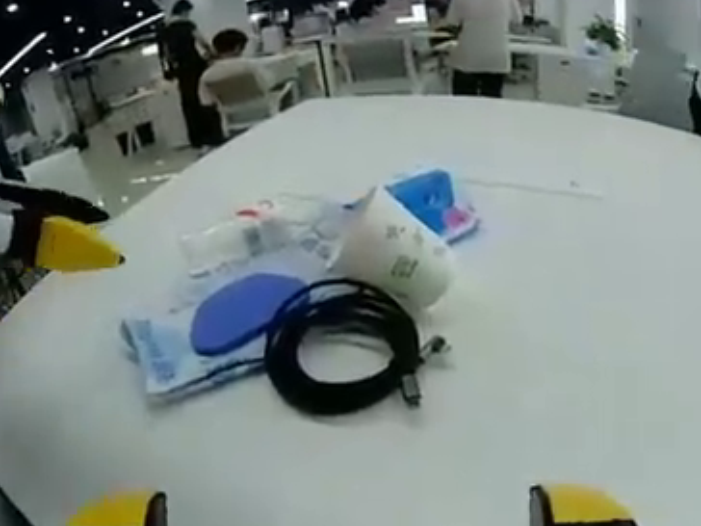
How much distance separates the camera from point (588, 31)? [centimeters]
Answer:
Looks like 260.7 centimeters.
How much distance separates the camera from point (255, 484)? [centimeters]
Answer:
Looks like 20.9 centimeters.
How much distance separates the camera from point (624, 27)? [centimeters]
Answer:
Looks like 244.3 centimeters.
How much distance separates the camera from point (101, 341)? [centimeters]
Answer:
Looks like 34.4 centimeters.
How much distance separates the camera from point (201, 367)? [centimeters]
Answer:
Looks like 28.6 centimeters.
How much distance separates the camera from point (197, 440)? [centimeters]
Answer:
Looks like 24.0 centimeters.
